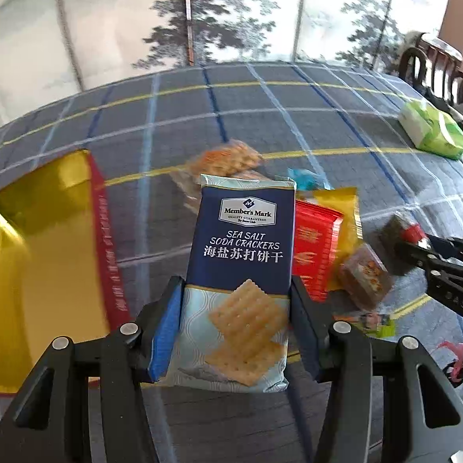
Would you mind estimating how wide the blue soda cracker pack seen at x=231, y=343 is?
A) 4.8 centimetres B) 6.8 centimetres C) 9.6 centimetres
A)
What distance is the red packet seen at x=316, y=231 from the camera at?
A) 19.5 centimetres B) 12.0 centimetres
A)
